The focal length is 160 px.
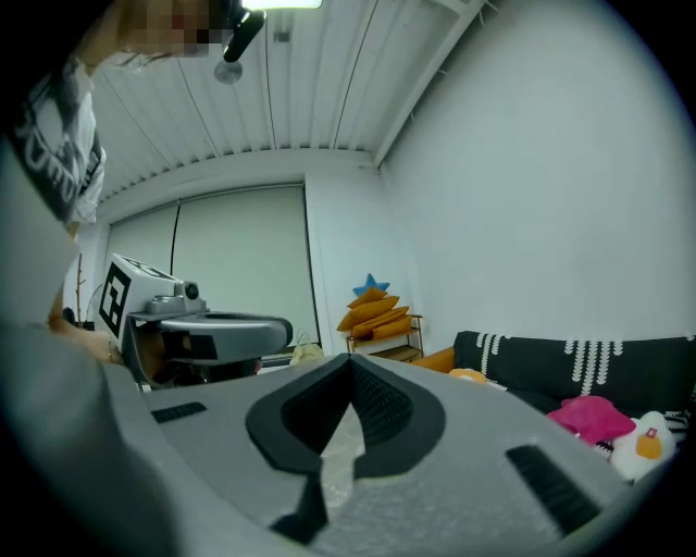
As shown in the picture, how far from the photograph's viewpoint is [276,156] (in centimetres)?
164.5

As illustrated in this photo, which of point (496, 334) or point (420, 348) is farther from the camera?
point (420, 348)

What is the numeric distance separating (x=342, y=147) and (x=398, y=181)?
865 mm

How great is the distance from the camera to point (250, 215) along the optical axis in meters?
1.716

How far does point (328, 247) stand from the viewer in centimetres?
168.5

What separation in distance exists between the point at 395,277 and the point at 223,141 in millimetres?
2533

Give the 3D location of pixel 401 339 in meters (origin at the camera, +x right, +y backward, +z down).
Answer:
(0.540, -1.605, 0.703)

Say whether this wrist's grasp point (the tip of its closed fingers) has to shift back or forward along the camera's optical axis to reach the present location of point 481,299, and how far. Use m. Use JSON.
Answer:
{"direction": "forward", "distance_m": 0.859}

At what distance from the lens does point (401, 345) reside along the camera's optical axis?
1.600 m

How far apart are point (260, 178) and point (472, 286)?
2.398m

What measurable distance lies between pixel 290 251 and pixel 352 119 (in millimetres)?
1657

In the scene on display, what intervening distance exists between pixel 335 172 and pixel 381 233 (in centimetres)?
96.2

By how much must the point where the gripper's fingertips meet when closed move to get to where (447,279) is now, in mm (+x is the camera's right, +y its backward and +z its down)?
(825, -1157, 0)

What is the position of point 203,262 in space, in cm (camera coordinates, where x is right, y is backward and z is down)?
(-166.3, -150.9, -11.4)

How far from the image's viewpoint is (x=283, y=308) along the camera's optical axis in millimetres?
1646

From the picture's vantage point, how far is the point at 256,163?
61.92 inches

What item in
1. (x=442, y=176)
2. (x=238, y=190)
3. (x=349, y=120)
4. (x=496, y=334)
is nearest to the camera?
(x=496, y=334)

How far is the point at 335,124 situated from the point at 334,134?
0.441 ft

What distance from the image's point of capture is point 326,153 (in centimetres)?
180.4

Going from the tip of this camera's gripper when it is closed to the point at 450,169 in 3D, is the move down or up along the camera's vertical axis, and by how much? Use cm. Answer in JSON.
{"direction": "up", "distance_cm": 89.0}

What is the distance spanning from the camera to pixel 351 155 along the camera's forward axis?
1.886 meters

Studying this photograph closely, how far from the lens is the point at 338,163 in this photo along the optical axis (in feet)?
6.041

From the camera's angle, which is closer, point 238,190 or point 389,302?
point 389,302

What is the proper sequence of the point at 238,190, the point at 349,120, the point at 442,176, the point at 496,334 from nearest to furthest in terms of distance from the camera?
the point at 496,334 < the point at 442,176 < the point at 349,120 < the point at 238,190

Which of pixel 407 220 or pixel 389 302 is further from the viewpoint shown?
pixel 407 220

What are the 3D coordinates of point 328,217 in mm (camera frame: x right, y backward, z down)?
(-231, -1742, -611)

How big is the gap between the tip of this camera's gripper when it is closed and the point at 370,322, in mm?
1290
